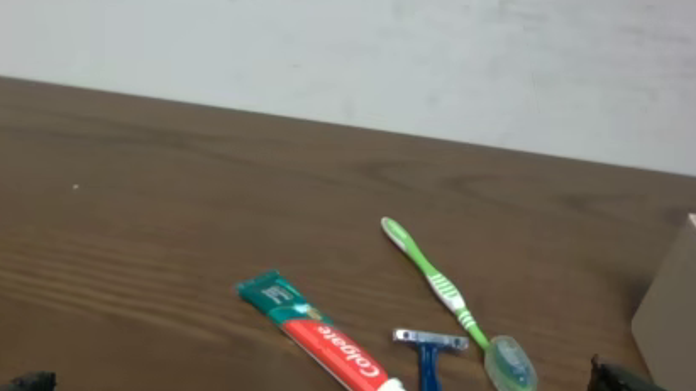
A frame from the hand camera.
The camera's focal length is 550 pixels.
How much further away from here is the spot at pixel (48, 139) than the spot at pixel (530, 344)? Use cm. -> roughly 16.5 centimetres
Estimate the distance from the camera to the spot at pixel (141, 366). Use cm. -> roughly 29.9 centimetres
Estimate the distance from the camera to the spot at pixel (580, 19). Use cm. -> roughly 55.4 centimetres
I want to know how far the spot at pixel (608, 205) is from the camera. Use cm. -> roughly 53.8 centimetres
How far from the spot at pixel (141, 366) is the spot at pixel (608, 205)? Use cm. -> roughly 44.3 centimetres
